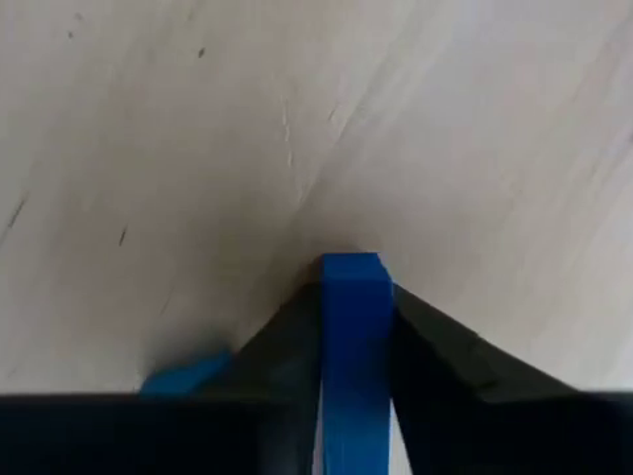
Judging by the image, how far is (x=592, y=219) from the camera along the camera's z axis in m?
0.115

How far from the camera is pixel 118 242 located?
0.333ft

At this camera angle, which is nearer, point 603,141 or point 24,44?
point 24,44

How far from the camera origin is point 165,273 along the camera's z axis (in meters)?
0.104

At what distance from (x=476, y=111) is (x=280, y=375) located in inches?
3.18

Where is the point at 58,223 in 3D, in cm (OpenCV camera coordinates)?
(-6.1, -0.3, 9.9)

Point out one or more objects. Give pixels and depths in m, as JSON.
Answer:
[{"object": "thin blue wooden bar", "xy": [352, 346], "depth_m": 0.088}]

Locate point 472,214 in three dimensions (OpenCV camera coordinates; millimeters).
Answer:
(40, -6, 111)

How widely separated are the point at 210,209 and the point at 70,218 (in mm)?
33

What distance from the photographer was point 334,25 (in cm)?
9.9

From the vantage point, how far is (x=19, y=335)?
4.03 inches

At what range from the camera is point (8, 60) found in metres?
0.091

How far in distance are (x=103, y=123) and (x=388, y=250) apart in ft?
0.245

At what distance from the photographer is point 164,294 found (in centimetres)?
10.5

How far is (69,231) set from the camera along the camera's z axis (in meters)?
0.100

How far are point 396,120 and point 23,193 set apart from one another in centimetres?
9.0
